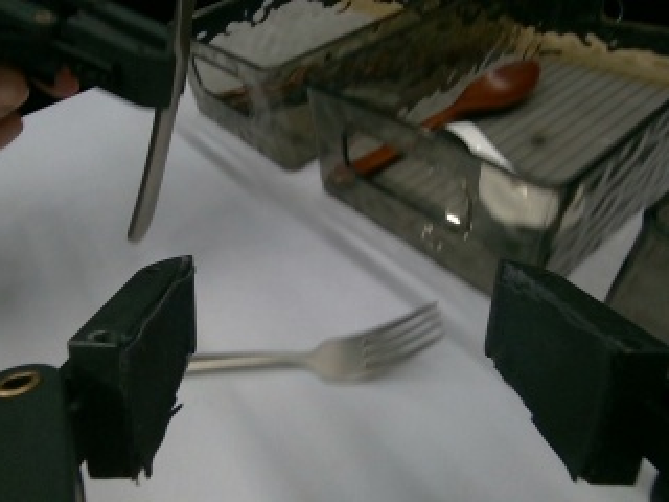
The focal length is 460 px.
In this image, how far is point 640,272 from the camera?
0.157 metres

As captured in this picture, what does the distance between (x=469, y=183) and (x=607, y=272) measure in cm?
9.4

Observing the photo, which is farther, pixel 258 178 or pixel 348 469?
pixel 258 178

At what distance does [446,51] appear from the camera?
1.103 feet

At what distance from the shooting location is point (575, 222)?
190mm

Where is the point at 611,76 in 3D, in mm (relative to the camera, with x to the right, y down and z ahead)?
(207, -131, 357)

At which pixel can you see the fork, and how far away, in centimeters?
(345, 356), 21.2 centimeters

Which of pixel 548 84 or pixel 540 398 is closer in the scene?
pixel 540 398

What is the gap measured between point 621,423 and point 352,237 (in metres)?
0.202

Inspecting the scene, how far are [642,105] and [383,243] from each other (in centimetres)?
21.4

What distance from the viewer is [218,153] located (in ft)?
1.156

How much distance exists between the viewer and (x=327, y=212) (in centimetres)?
28.6

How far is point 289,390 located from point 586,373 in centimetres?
15.0

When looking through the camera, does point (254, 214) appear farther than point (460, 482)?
Yes

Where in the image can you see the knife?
(157, 157)

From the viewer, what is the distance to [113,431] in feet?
0.194

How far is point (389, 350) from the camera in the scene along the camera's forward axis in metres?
0.213

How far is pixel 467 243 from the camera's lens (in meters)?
0.214

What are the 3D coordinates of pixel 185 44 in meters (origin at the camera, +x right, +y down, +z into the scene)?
(-0.061, -0.084, 0.179)
